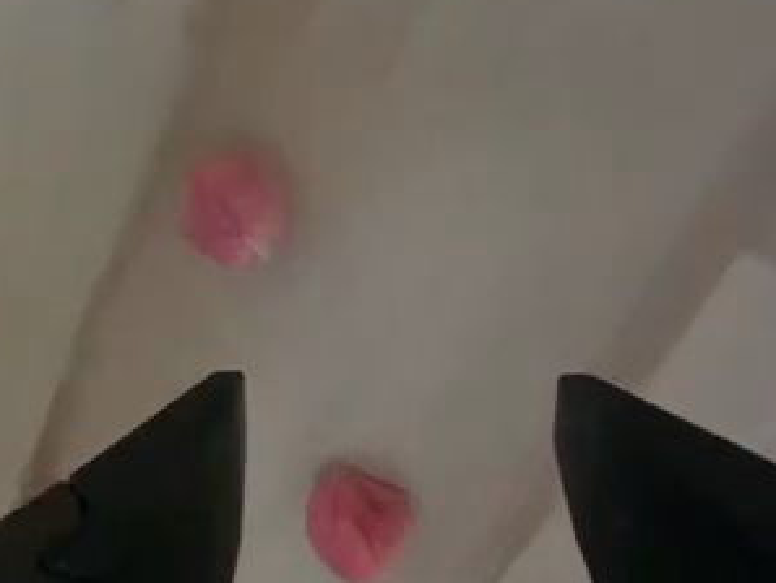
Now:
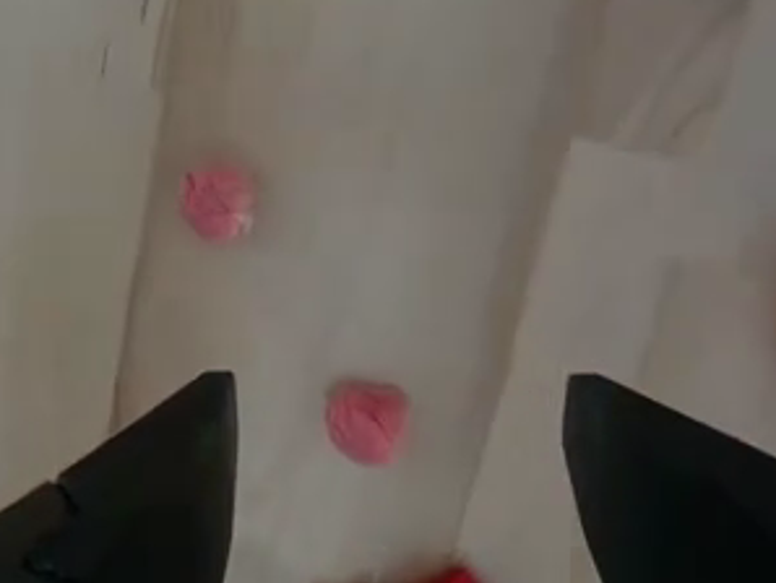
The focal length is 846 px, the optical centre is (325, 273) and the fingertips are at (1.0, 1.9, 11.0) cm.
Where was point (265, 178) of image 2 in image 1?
[298, 198]
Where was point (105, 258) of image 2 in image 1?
[71, 246]
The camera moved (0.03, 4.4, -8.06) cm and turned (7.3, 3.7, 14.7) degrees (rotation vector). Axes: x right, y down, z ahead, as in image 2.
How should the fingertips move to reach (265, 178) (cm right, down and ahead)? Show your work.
Match in image 1: (298, 198)
Lens distortion: small
Without the rotation = (298, 198) rotated by (-7.3, -3.7, -14.7) degrees = (239, 321)
Disparity in y = 321 − 178 = 143 px
Pixels from centre = 321 − 273 = 48 px
Depth = (focal length × move down − pixels from centre × move ahead) ÷ disparity = (846 × 4.4 − 48 × (-8.06)) ÷ 143 = (3722.4 − (-386.88)) ÷ 143 = 4109.28 ÷ 143 = 28.7 cm
Right of the camera = (x − centre x) × depth ÷ focal length = (265 − 325) × 28.7 ÷ 846 = -2.0 cm
Down from the camera = (y − centre y) × depth ÷ focal length = (178 − 273) × 28.7 ÷ 846 = -3.2 cm
From the fingertips = (right, down, depth) − fingertips = (-2.0, -3.2, 28.7) − (1.0, 1.9, 11.0) = (-3.0, -5.1, 17.7) cm
Between the fingers? no
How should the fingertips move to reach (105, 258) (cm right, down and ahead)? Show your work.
Match in image 1: (71, 246)
Lens distortion: small
Without the rotation = (71, 246) rotated by (-7.3, -3.7, -14.7) degrees = (24, 428)
Disparity in y = 428 − 258 = 170 px
Pixels from centre = 428 − 273 = 155 px
Depth = (focal length × move down − pixels from centre × move ahead) ÷ disparity = (846 × 4.4 − 155 × (-8.06)) ÷ 170 = (3722.4 − (-1249.3)) ÷ 170 = 4971.7 ÷ 170 = 29.2 cm
Right of the camera = (x − centre x) × depth ÷ focal length = (105 − 325) × 29.2 ÷ 846 = -7.6 cm
Down from the camera = (y − centre y) × depth ÷ focal length = (258 − 273) × 29.2 ÷ 846 = -0.5 cm
From the fingertips = (right, down, depth) − fingertips = (-7.6, -0.5, 29.2) − (1.0, 1.9, 11.0) = (-8.6, -2.4, 18.2) cm
Between the fingers? no
